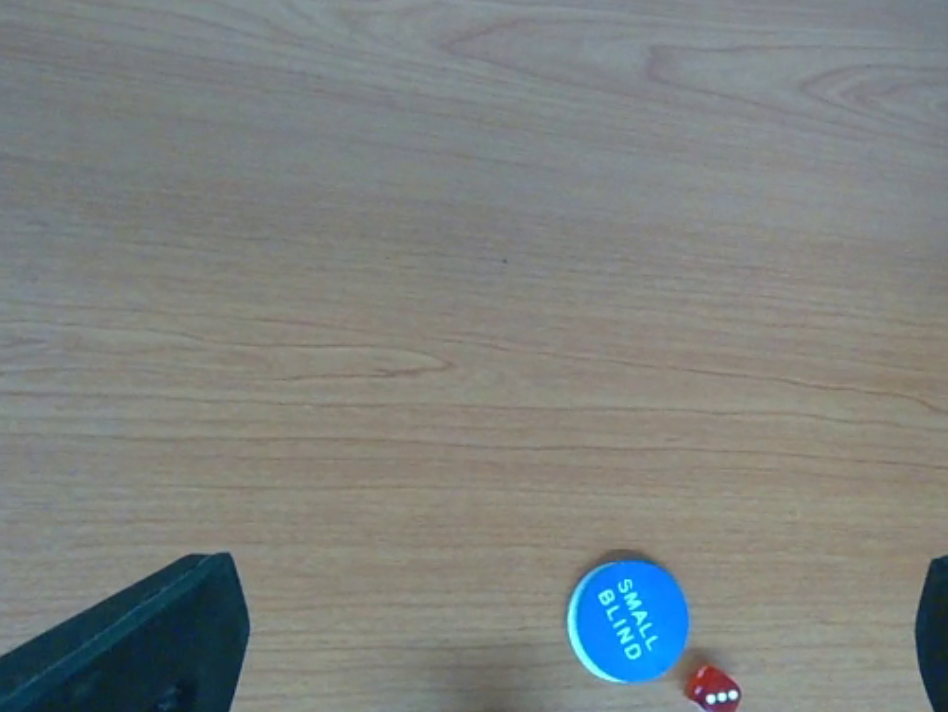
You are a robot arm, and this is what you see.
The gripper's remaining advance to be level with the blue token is 154 mm.
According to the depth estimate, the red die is 293 mm from the camera.
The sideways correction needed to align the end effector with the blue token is 19 mm right.
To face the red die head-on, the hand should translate 56 mm right and 183 mm down.
